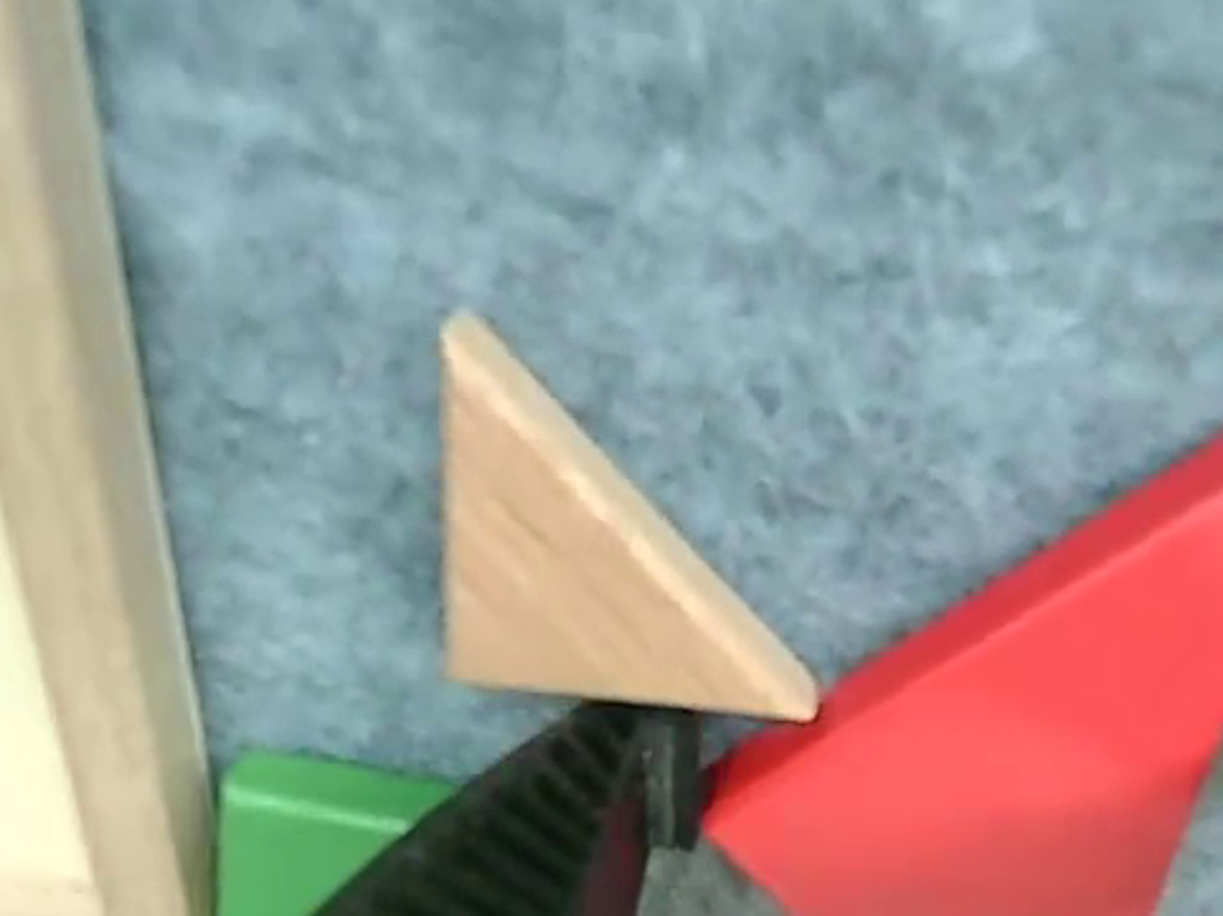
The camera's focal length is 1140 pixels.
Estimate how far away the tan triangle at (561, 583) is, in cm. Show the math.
Actual span ≈ 2.5 cm
Edges: (459, 679), (648, 503)
Span in pixels = sqrt((648 - 459)^2 + (679 - 503)^2) = 258 px
Depth = focal length * actual span / span in pixels = 1140 * 2.5 / 258 = 11.0 cm
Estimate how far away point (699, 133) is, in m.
0.093
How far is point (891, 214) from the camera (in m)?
0.096
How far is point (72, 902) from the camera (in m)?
0.124
